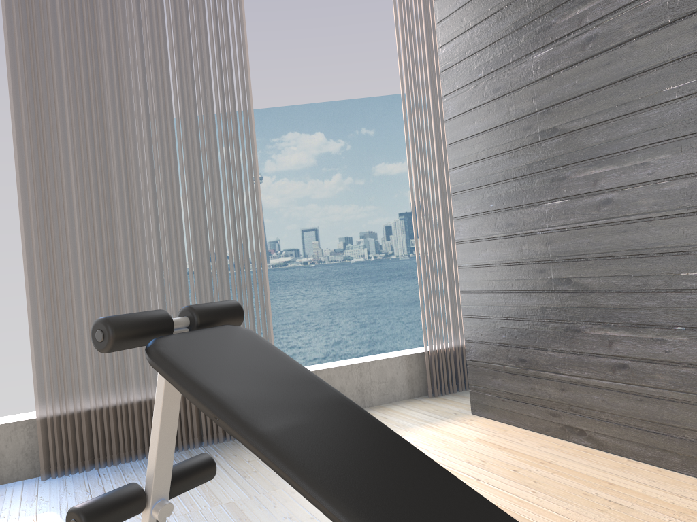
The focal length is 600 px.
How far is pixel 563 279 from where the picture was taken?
248cm

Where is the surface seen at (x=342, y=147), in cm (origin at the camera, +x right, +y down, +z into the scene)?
(-35, -609, 3246)

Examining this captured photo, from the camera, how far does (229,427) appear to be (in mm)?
1203

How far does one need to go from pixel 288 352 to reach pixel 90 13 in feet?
100.0

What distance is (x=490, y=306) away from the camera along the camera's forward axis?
9.53 ft

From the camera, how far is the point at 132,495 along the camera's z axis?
1.54m

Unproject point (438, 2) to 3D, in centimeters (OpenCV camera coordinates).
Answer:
(46, -132, 309)

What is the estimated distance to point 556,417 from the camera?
8.45 ft

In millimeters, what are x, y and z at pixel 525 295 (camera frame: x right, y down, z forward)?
(788, 153, 2683)

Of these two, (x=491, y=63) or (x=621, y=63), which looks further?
(x=491, y=63)

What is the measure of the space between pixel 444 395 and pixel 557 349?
3.80ft

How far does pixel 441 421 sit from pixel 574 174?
1379 mm

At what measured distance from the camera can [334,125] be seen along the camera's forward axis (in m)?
32.5

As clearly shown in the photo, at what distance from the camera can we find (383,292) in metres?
32.3

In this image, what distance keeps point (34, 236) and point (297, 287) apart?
98.4ft

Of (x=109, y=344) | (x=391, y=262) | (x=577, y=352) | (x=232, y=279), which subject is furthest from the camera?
(x=391, y=262)

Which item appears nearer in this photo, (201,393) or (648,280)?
(201,393)

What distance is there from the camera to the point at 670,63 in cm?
200

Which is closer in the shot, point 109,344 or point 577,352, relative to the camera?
point 109,344

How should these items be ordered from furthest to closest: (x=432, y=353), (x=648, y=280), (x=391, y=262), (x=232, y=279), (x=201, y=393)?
1. (x=391, y=262)
2. (x=432, y=353)
3. (x=232, y=279)
4. (x=648, y=280)
5. (x=201, y=393)

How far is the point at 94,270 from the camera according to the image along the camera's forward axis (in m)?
2.77

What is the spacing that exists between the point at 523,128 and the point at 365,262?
97.6 ft

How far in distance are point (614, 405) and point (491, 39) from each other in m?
1.67
